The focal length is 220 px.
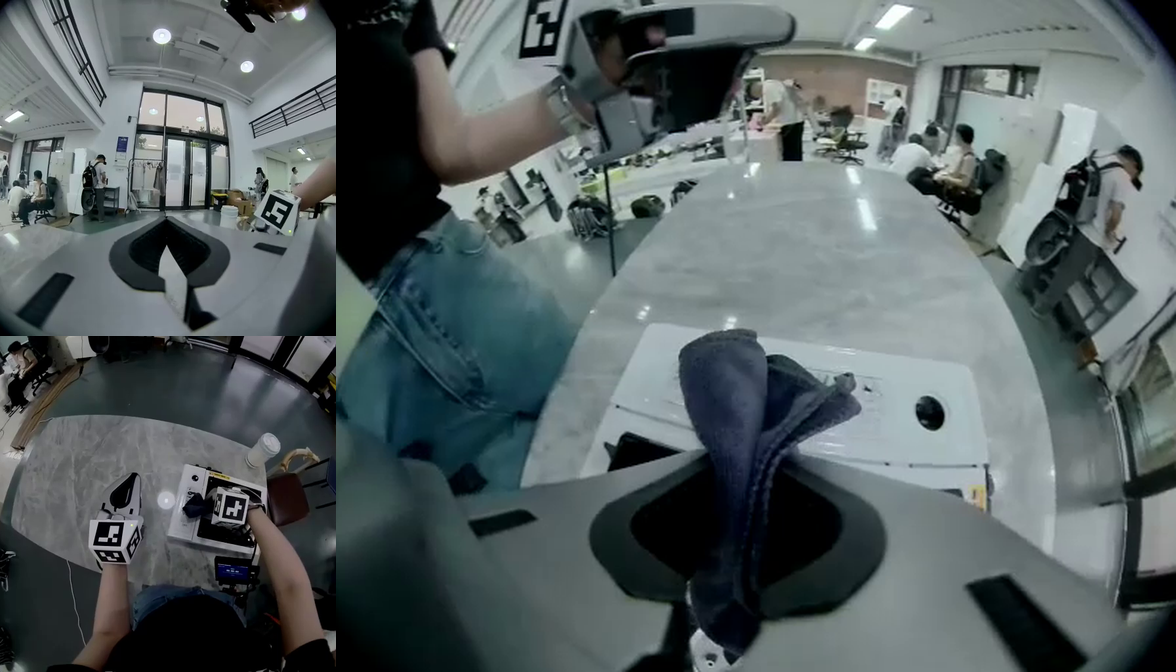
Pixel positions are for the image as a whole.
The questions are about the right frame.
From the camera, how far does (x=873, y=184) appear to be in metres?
0.532

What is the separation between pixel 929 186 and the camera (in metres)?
1.906

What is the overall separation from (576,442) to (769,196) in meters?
0.590

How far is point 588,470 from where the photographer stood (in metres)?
0.109

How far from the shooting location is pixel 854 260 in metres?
0.328

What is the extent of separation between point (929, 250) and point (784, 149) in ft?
11.618

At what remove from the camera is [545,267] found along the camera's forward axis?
177.8 centimetres

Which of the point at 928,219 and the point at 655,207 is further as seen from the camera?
the point at 655,207

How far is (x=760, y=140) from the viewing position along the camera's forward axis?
7.489 ft

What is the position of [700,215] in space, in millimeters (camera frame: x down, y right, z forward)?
(-268, -121, 452)

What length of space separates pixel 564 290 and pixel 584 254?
0.495m

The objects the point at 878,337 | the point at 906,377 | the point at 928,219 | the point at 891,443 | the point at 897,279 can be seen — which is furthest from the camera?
the point at 928,219

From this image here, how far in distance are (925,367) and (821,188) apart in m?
0.543

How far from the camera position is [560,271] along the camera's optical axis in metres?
1.683

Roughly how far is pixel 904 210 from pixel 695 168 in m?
2.247

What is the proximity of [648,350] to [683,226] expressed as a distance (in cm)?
36.7

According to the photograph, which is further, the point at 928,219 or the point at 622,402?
the point at 928,219

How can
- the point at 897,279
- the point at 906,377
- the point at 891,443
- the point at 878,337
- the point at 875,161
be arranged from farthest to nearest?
the point at 875,161, the point at 897,279, the point at 878,337, the point at 906,377, the point at 891,443

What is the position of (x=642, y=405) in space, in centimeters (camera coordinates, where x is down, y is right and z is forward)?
(4.5, -7.4, 13.2)

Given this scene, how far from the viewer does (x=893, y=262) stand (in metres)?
0.325

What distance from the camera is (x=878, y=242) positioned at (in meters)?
0.355

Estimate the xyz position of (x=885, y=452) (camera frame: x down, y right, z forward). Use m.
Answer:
(0.066, 0.075, 0.110)

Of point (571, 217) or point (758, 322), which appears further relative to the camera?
point (571, 217)
